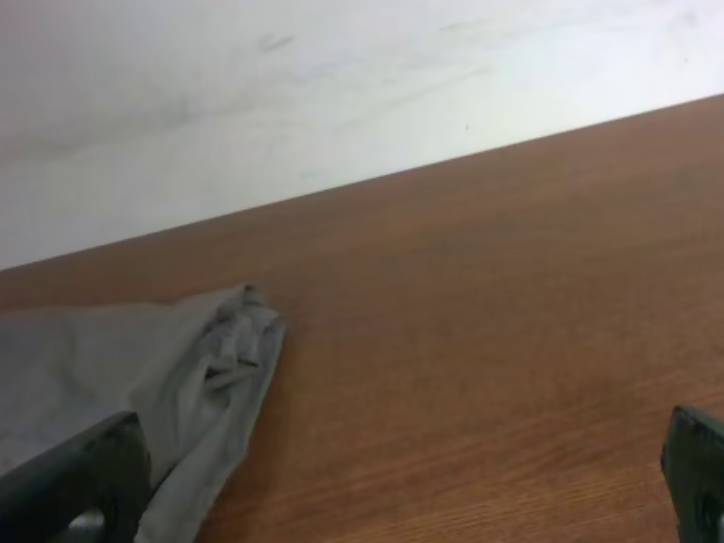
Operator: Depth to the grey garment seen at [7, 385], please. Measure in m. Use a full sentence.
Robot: The grey garment seen at [7, 385] appears at a camera distance of 0.348m.
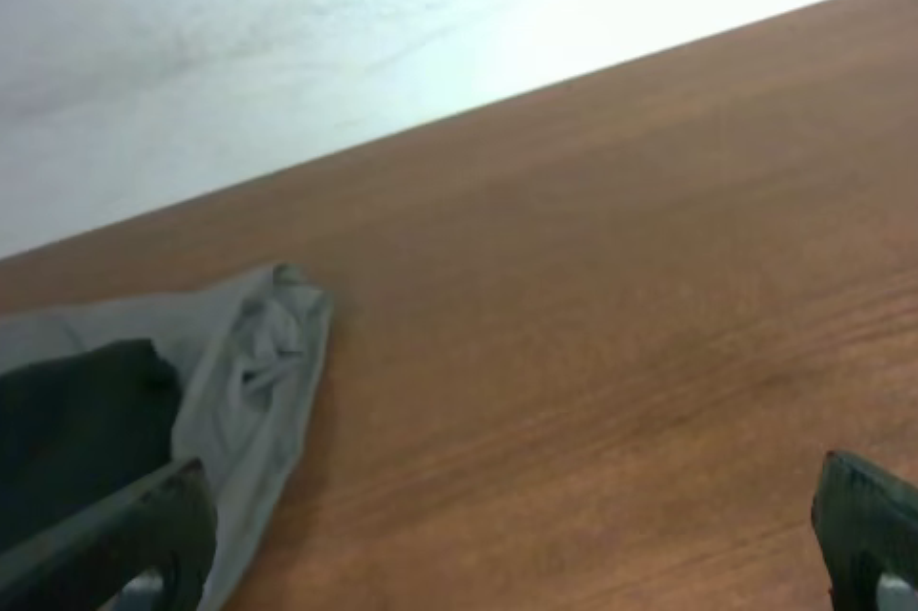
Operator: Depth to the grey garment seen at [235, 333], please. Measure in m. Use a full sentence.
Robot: The grey garment seen at [235, 333] appears at a camera distance of 0.333m.
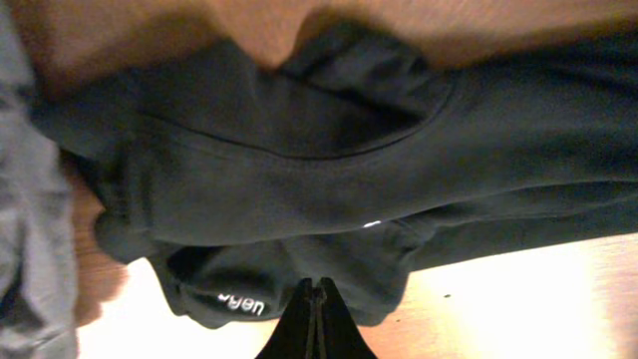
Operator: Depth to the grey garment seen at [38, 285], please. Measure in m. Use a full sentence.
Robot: The grey garment seen at [38, 285] appears at a camera distance of 0.183m.
